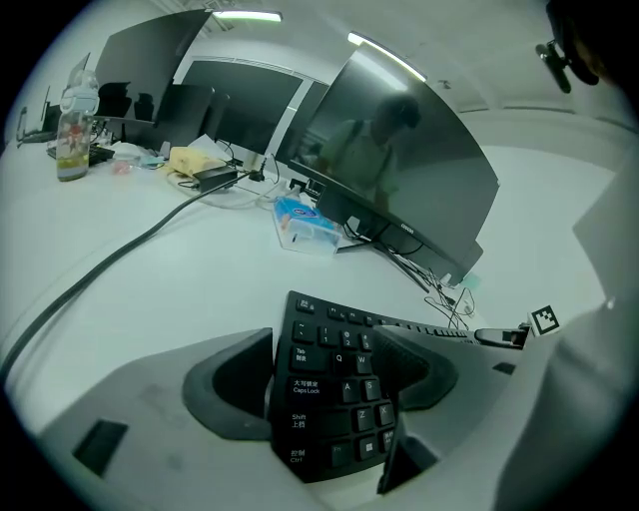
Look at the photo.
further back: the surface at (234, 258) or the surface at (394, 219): the surface at (394, 219)
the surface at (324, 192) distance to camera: 0.402m
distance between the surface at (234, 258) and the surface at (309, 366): 0.136m
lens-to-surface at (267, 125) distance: 0.456m
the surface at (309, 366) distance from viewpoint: 0.082m
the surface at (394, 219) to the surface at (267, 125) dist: 0.580m
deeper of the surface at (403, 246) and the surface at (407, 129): the surface at (403, 246)
